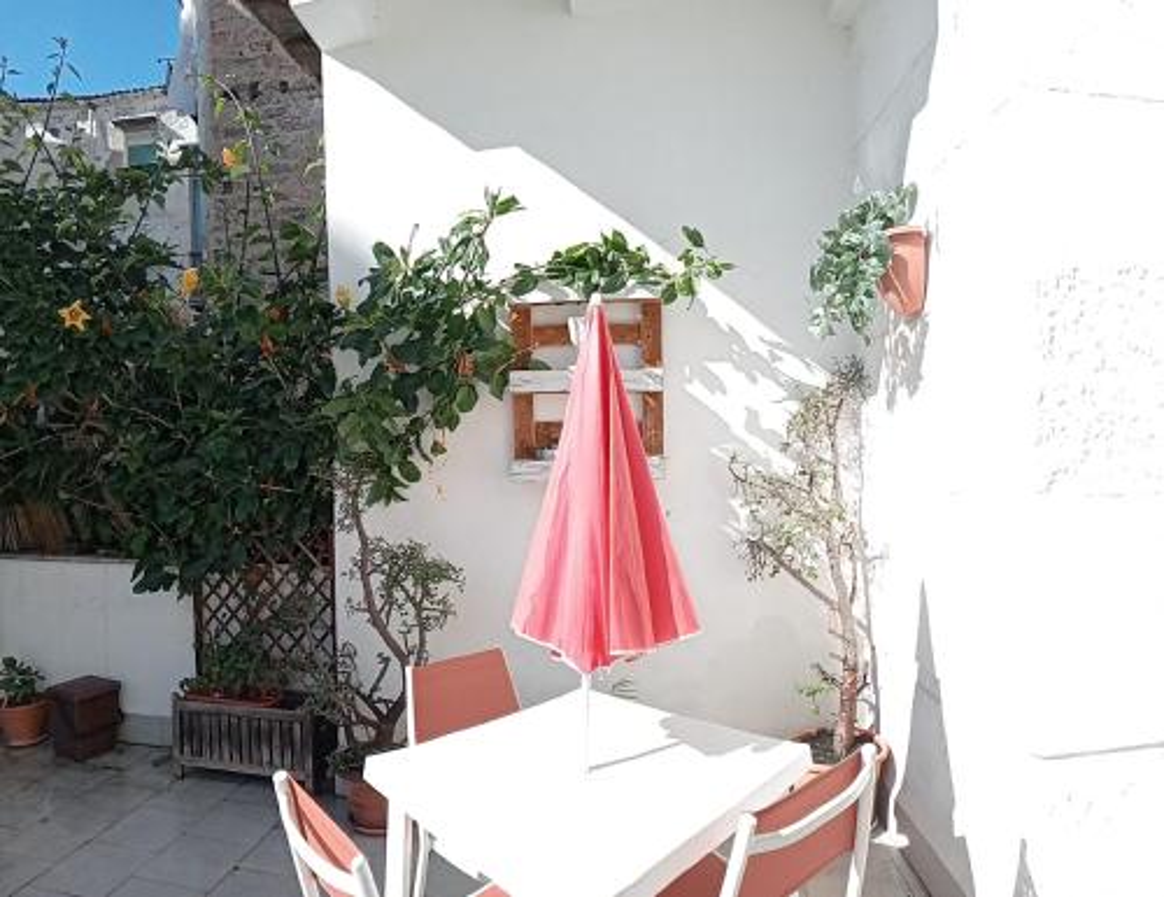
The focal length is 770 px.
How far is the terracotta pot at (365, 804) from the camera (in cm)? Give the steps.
Endpoints: (360, 774), (369, 835)
Physical size ≈ 30.6 cm
Size in the image = √((369 - 360)² + (835 - 774)²) = 62 px
Depth = focal length · physical size / size in the image = 770 · 30.6 / 62 = 380.0 cm
